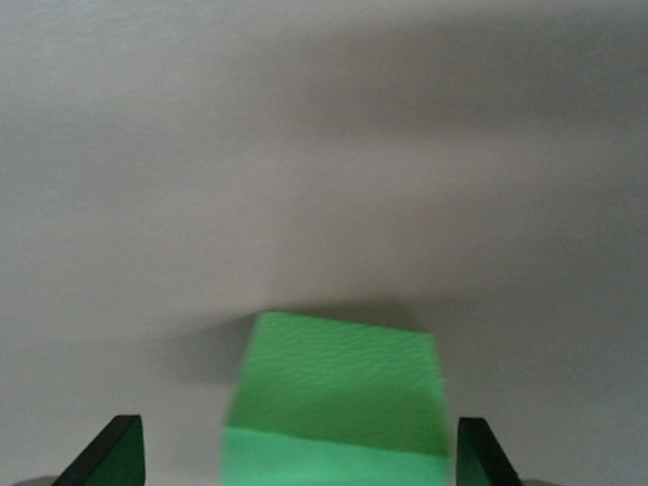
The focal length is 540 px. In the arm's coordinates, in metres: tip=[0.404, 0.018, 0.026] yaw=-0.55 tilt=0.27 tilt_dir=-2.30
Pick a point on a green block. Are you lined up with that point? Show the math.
Green block: pixel (332, 457)
Spot straight below the gripper: (300, 451)
Error right in the picture ≈ 0.012 m
Error up in the picture ≈ 0.020 m
Picture right, in the arm's axes = (cos(yaw), sin(yaw)) = (cos(-0.55), sin(-0.55)) = (0.853, -0.523)
Picture up, in the arm's axes = (-sin(yaw), cos(yaw)) = (0.523, 0.853)
Move = error right × picture right + error up × picture up = 0.012 × (0.853, -0.523) + 0.020 × (0.523, 0.853) = (0.021, 0.011) m
Target = tip + move = (0.404, 0.018) + (0.021, 0.011) = (0.425, 0.029) m
Length of the move = √(0.021² + 0.011²) = 0.024 m
Lined up (within 0.02 m)? 0.024 ≥ 0.02, so no
